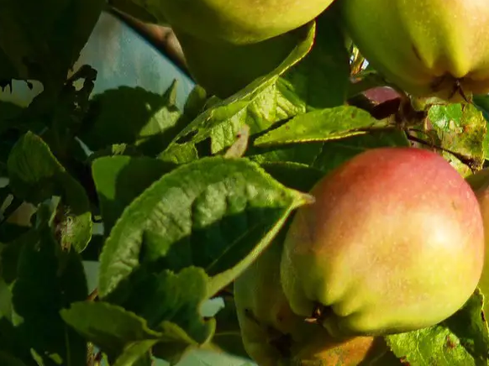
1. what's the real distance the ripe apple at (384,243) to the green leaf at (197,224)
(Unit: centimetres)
6.5 centimeters
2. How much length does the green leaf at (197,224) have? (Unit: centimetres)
7.4 centimeters
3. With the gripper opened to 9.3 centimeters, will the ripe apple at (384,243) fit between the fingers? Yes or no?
Yes
